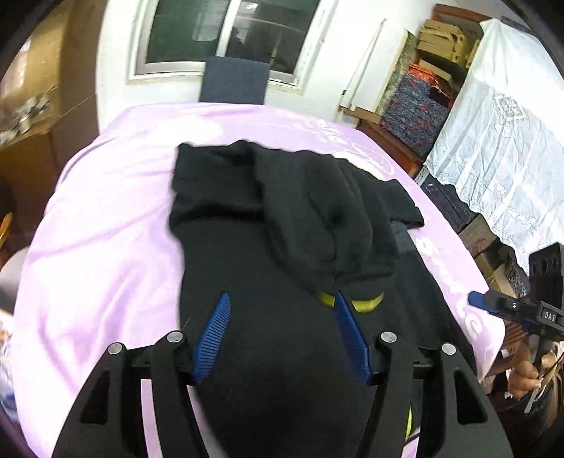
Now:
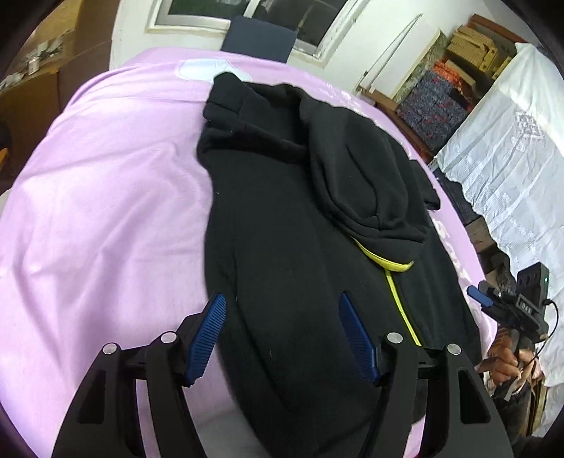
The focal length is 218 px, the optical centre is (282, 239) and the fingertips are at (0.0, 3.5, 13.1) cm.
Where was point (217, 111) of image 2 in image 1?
[181, 185]
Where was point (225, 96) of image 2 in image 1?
[185, 169]
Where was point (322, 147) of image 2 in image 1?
[275, 205]
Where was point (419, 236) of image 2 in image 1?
[386, 271]
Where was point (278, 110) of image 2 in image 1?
[239, 168]
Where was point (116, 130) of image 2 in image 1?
[99, 212]
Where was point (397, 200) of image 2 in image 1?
[359, 241]
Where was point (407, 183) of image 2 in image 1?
[372, 216]
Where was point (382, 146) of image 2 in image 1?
[342, 183]
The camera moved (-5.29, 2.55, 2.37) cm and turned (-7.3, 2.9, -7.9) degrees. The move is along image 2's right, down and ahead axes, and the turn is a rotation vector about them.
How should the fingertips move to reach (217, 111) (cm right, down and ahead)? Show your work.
In image 1: (181, 185)
Lens distortion: large, but it mostly cancels out here
Without the rotation = (181, 185) rotated by (7.3, -2.9, 7.9) degrees = (173, 137)
Disparity in x = 173 - 217 = -44 px
Pixels from centre = 173 - 282 = -109 px
Depth = (focal length * move right - pixels from centre * move ahead) / disparity = (218 * (-5.29) - (-109) * 2.37) / (-44) = (-1153.22 - (-258.33)) / (-44) = -894.89 / (-44) = 20.3 cm
Right of the camera ≈ -7.2 cm
Down from the camera ≈ -14.1 cm
From the fingertips = (right, down, depth) - fingertips = (-7.2, -14.1, 20.3) - (0.0, 3.5, 13.1) = (-7.2, -17.6, 7.2) cm
Between the fingers? no
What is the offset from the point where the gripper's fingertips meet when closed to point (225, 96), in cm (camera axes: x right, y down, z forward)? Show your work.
In image 1: (185, 169)
Lens distortion: large, but it mostly cancels out here
Without the rotation = (185, 169) rotated by (7.3, -2.9, 7.9) degrees = (179, 120)
Disparity in x = 179 - 225 = -46 px
Pixels from centre = 179 - 282 = -103 px
Depth = (focal length * move right - pixels from centre * move ahead) / disparity = (218 * (-5.29) - (-103) * 2.37) / (-46) = (-1153.22 - (-244.11)) / (-46) = -909.11 / (-46) = 19.8 cm
Right of the camera ≈ -6.3 cm
Down from the camera ≈ -15.9 cm
From the fingertips = (right, down, depth) - fingertips = (-6.3, -15.9, 19.8) - (0.0, 3.5, 13.1) = (-6.3, -19.4, 6.7) cm
Between the fingers? no
